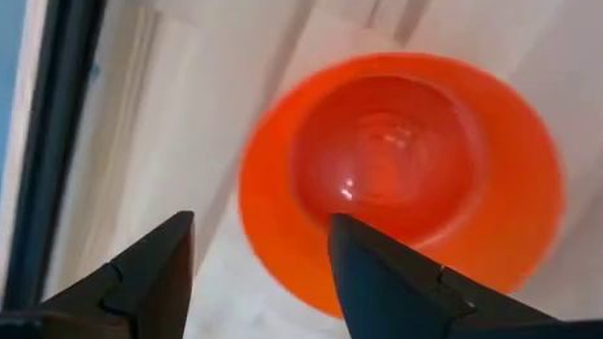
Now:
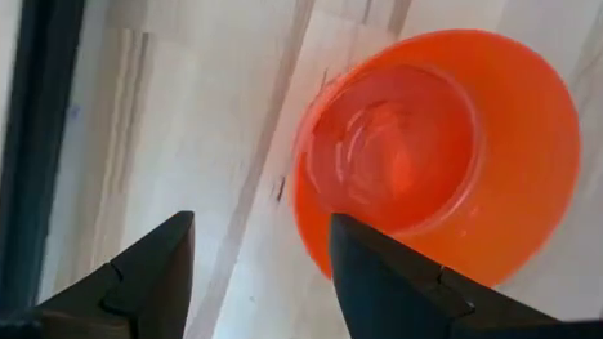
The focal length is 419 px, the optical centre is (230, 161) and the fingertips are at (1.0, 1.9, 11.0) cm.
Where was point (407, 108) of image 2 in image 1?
[409, 122]
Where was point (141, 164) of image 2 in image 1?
[141, 134]
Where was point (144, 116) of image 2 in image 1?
[150, 86]
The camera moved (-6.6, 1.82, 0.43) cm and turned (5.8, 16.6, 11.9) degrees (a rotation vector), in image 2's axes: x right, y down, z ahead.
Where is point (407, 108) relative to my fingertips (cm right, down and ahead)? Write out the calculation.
Same point in image 1: (409, 122)
Lens distortion: small
Without the rotation = (409, 122) rotated by (-5.8, -16.6, -11.9) degrees = (271, 145)
Parallax in x = 271 − 407 = -136 px
Pixels from centre = 271 − 230 = 41 px
Depth = (focal length × move right − pixels from centre × move ahead) / parallax = (419 × (-6.6) − 41 × 0.43) / (-136) = (-2765.4 − 17.63) / (-136) = -2783.03 / (-136) = 20.5 cm
Right of the camera = (x − centre x) × depth / focal length = (407 − 230) × 20.5 / 419 = 8.7 cm
Down from the camera = (y − centre y) × depth / focal length = (108 − 161) × 20.5 / 419 = -2.6 cm
Offset = (right, down, depth) − fingertips = (8.7, -2.6, 20.5) − (1.0, 1.9, 11.0) = (7.7, -4.5, 9.5) cm
If I closed now, would that point be between the fingertips? no
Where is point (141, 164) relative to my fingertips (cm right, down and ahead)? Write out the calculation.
Same point in image 1: (141, 134)
Lens distortion: small
Without the rotation = (141, 134) rotated by (-5.8, -16.6, -11.9) degrees = (3, 211)
Parallax in x = 3 − 141 = -138 px
Pixels from centre = 3 − 230 = -227 px
Depth = (focal length × move right − pixels from centre × move ahead) / parallax = (419 × (-6.6) − (-227) × 0.43) / (-138) = (-2765.4 − (-97.61)) / (-138) = -2667.79 / (-138) = 19.3 cm
Right of the camera = (x − centre x) × depth / focal length = (141 − 230) × 19.3 / 419 = -4.1 cm
Down from the camera = (y − centre y) × depth / focal length = (164 − 161) × 19.3 / 419 = 0.1 cm
Offset = (right, down, depth) − fingertips = (-4.1, 0.1, 19.3) − (1.0, 1.9, 11.0) = (-5.1, -1.8, 8.3) cm
If I closed now, would that point be between the fingertips? no
